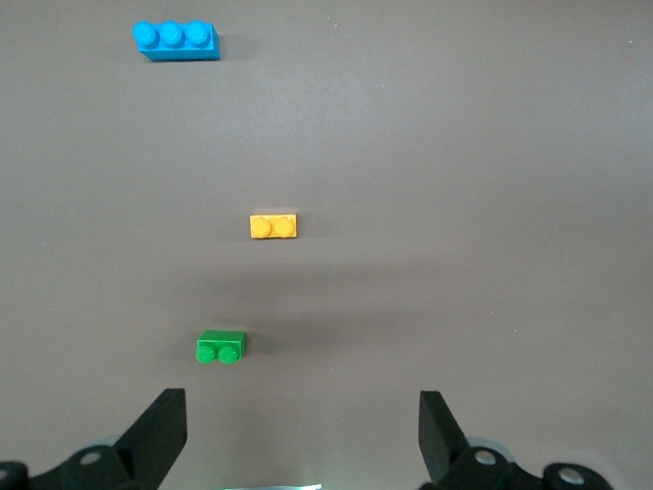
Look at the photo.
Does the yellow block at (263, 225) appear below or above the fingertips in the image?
above
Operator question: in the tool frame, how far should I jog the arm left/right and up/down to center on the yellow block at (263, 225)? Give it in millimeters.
left by 80 mm, up by 62 mm
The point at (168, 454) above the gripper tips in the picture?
no
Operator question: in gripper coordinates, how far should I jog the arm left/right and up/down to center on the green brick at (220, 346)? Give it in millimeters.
left by 148 mm, down by 114 mm
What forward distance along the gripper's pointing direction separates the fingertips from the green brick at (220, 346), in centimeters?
39.8 cm
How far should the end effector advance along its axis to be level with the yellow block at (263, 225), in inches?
14.9 in
